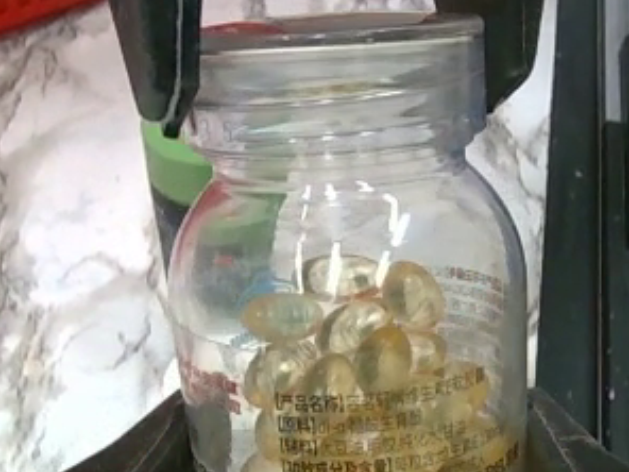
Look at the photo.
**Question:** Point (x=474, y=343) from point (x=353, y=211), distance in cm? Use a full sentence.
**Answer:** In the real scene, point (x=474, y=343) and point (x=353, y=211) are separated by 2.3cm, point to point.

**Question:** From this vantage point, how far off is point (x=275, y=79) in cm? Use a full sentence.
**Answer:** The depth at point (x=275, y=79) is 9.4cm.

**Question:** I'd like the distance from the camera to point (x=474, y=343). (Unit: cm) Use a full sentence.
**Answer:** The estimated depth of point (x=474, y=343) from the camera is 10.5cm.

